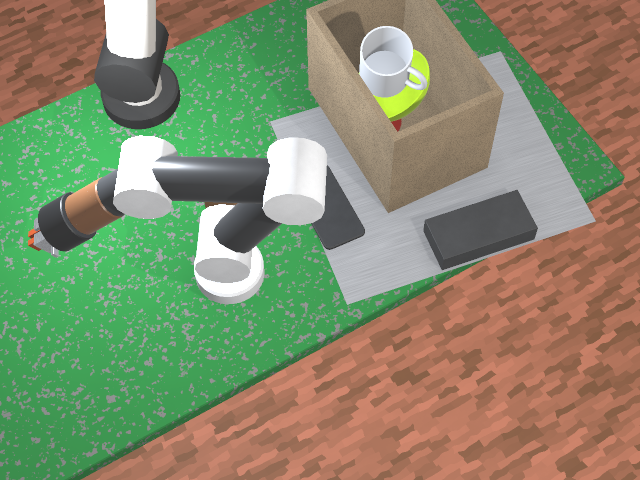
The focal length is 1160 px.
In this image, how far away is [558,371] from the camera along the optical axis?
2592 millimetres

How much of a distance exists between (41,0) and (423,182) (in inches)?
62.63

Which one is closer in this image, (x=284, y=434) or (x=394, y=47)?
(x=394, y=47)

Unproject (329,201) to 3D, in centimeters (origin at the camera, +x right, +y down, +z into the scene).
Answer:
(1.6, -6.6, 199.5)

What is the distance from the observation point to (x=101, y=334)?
188.5 centimetres

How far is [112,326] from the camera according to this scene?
74.48 inches

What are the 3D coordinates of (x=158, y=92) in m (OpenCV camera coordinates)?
(-0.289, -0.264, 2.069)

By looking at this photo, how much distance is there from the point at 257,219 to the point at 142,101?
430 mm

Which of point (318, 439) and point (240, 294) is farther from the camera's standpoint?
point (318, 439)

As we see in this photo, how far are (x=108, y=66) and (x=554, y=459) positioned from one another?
127.5 centimetres

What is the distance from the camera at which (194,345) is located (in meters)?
1.874

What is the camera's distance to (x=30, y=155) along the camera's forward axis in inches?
80.95

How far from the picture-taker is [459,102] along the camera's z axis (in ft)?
6.536

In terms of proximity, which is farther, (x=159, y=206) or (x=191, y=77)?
(x=191, y=77)

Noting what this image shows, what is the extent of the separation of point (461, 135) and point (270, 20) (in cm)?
51.3

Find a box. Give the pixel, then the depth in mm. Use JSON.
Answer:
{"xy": [480, 229], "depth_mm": 1929}

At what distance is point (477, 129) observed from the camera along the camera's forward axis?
6.235 ft

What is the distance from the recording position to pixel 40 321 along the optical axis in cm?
189.7
